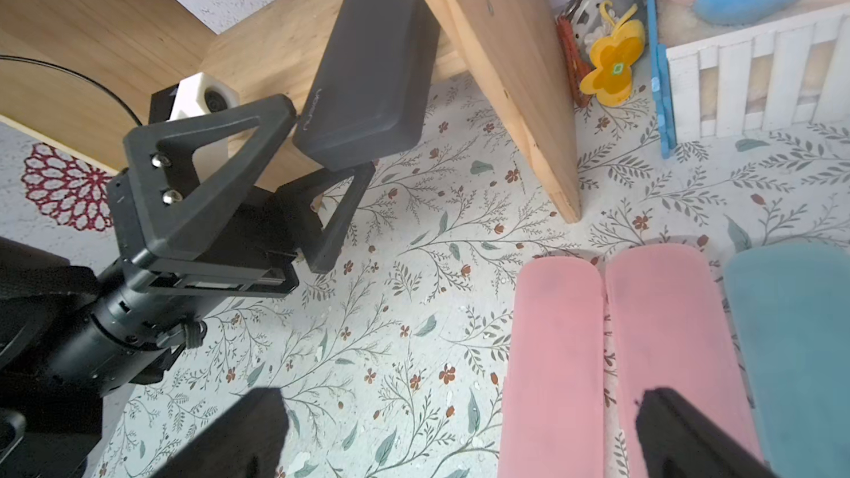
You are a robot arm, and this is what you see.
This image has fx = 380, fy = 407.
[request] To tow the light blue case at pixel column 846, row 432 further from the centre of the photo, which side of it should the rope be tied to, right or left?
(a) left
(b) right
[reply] (b)
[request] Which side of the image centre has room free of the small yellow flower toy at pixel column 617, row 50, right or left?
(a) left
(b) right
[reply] (a)
